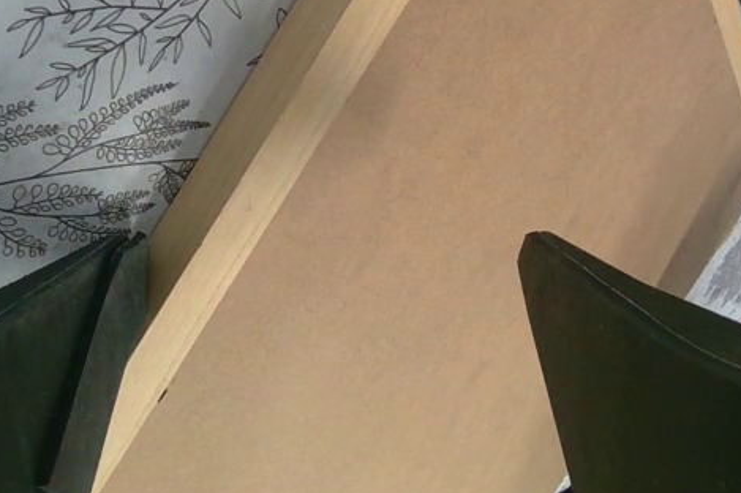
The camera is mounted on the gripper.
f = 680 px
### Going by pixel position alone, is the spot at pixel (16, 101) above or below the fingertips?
Above

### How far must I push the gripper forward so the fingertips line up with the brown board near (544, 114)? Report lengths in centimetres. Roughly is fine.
7 centimetres

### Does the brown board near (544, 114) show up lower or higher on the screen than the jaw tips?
Higher

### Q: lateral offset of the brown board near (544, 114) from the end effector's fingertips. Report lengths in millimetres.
Right 69 millimetres

